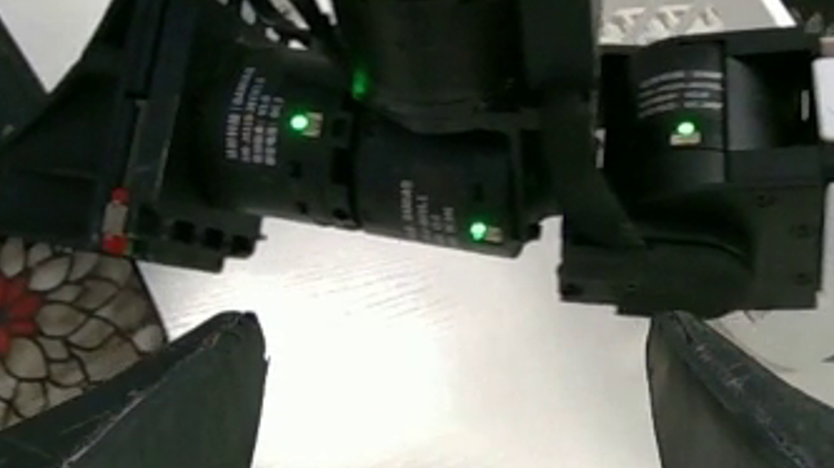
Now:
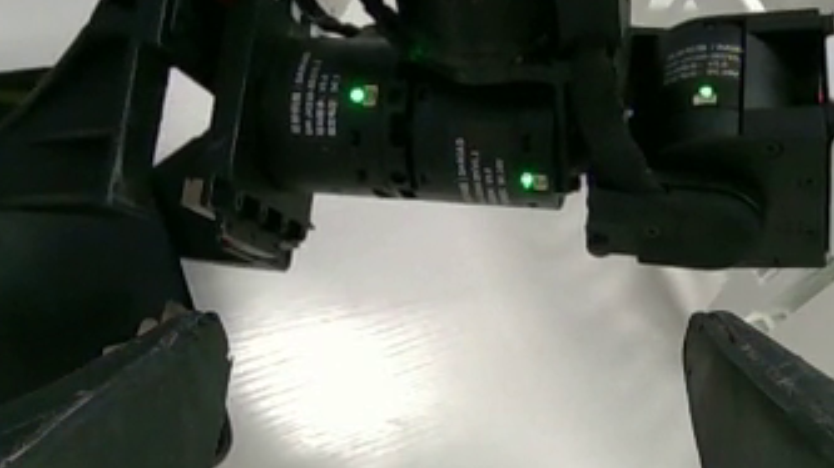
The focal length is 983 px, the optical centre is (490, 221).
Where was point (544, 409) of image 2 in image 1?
[536, 384]
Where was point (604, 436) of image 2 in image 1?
[596, 411]
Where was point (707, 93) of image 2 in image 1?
moved
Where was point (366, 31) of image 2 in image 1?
moved
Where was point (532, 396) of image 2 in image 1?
[523, 371]
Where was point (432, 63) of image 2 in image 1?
moved
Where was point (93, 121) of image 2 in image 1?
moved
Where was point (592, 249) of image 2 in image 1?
moved
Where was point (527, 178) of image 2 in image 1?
moved
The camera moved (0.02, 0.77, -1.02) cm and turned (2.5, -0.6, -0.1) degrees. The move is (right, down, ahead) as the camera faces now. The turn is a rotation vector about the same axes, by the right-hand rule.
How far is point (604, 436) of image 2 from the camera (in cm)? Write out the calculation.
Same point in image 1: (596, 411)
Lens distortion: small
With the camera's turn undone = (596, 411) rotated by (-2.5, 0.6, 0.1) degrees = (607, 456)
Shift in y = 456 - 436 = 20 px
Pixels from centre = 456 - 221 = 235 px
Depth = (focal length × move down - pixels from centre × move ahead) / shift = (983 × 0.77 - 235 × (-1.02)) / 20 = (756.91 - (-239.7)) / 20 = 996.61 / 20 = 49.8 cm
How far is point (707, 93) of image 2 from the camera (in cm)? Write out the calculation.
Same point in image 1: it moved, so can't triangulate
Depth by eye ≈ 31.2 cm
